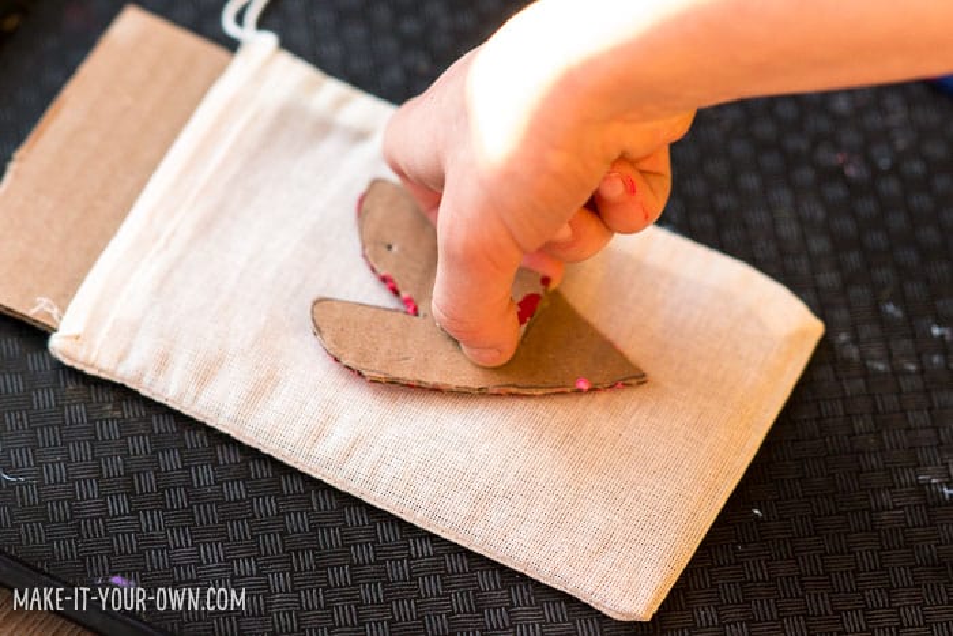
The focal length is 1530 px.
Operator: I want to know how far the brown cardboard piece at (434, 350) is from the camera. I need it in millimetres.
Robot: about 322 millimetres
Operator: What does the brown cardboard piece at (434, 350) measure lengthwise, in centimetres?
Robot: about 7 centimetres
